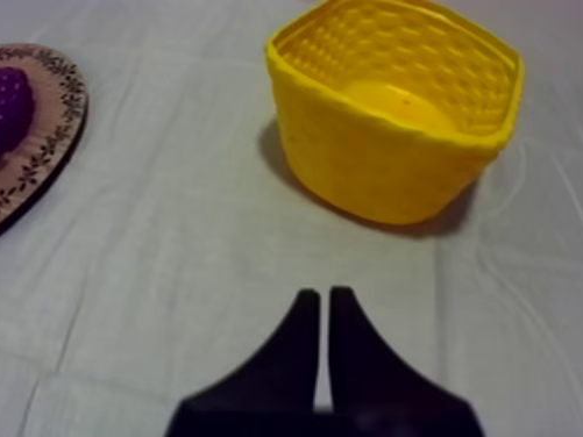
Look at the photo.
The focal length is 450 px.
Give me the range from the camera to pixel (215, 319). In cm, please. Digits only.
27.4
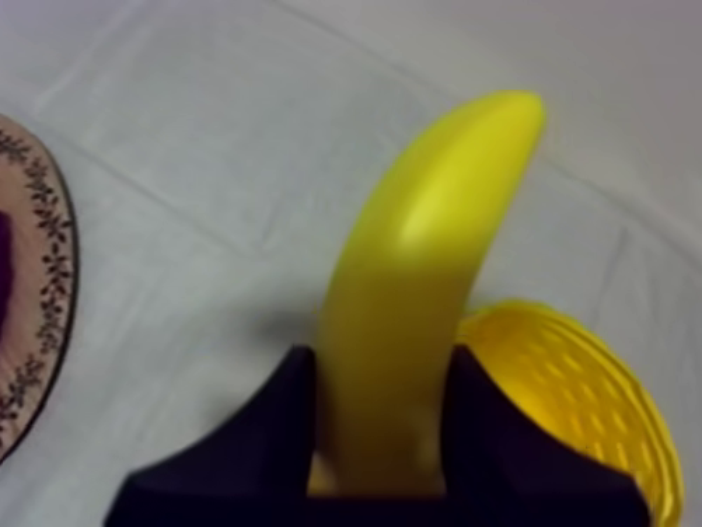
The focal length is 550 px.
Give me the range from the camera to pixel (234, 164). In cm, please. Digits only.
37.6
